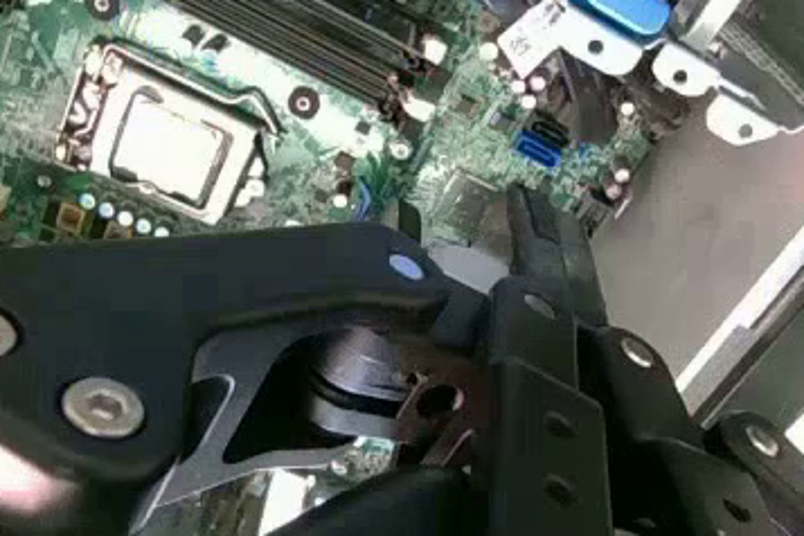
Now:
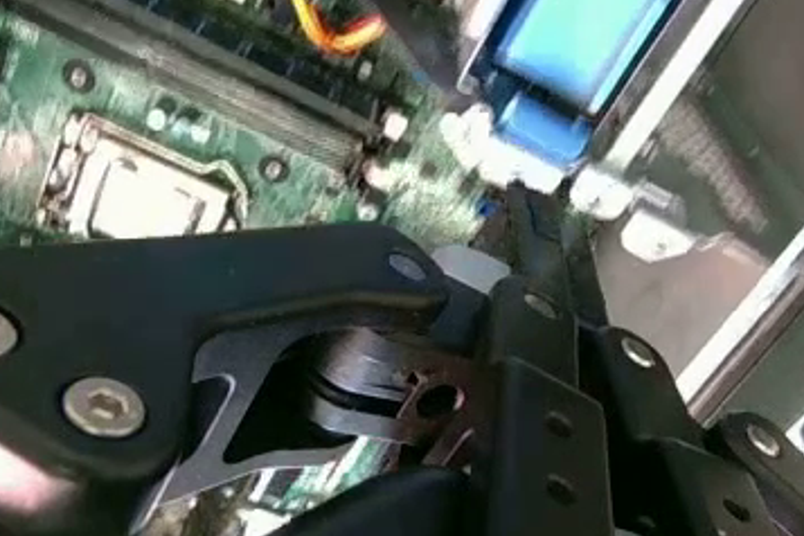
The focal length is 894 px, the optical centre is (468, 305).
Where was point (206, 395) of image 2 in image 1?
on the gripper
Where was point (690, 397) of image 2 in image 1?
hidden
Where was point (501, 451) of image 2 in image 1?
on the gripper
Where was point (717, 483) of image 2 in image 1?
on the gripper
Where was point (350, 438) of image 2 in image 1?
on the gripper
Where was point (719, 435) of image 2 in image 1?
on the gripper
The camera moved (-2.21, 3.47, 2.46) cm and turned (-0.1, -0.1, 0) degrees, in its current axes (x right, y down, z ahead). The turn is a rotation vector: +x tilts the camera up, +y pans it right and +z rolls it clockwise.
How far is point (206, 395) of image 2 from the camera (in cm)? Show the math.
Same point in image 1: it moves with the camera, so can't triangulate
Depth by eye ≈ 9.6 cm
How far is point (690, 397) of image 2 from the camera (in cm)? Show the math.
Same point in image 1: hidden, so can't triangulate
Depth by eye ≈ 20.4 cm
